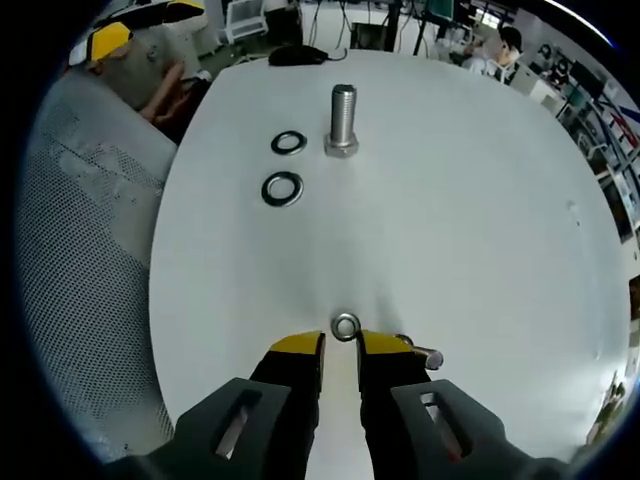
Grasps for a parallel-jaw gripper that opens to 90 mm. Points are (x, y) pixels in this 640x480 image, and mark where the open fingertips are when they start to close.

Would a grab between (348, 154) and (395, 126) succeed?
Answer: No

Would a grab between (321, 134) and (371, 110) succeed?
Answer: Yes

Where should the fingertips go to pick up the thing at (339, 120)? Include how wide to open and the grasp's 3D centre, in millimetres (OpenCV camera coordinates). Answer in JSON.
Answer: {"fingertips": [[310, 132], [372, 108]], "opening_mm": 65, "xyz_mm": [8, -98, 154]}

